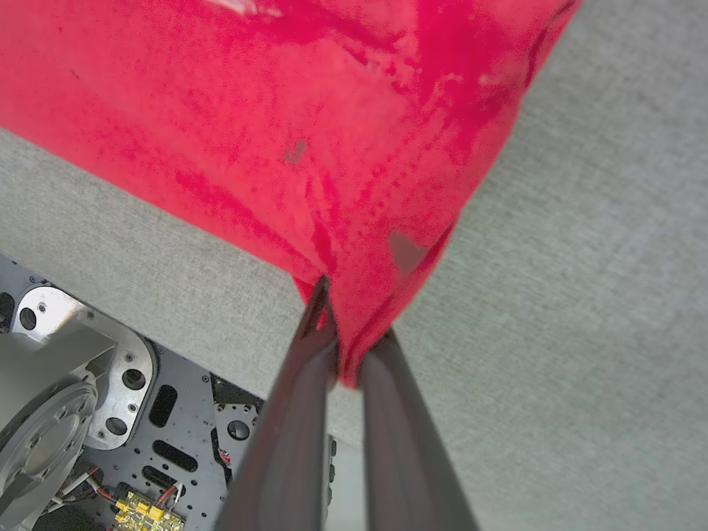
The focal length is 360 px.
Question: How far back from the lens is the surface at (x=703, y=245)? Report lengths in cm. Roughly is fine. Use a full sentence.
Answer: In camera coordinates, the surface at (x=703, y=245) has a depth of 11 cm.

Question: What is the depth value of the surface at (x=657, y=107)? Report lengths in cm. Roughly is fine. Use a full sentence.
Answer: The surface at (x=657, y=107) is at a depth of 10 cm.

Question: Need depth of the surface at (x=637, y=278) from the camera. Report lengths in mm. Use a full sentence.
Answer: The distance between the lens and the surface at (x=637, y=278) is 116 mm.

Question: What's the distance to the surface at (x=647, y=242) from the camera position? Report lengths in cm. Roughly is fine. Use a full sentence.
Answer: Seen from the camera, the surface at (x=647, y=242) lies at a depth of 11 cm.

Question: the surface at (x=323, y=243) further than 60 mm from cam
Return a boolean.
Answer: True

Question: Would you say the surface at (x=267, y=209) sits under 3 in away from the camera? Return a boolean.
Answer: False

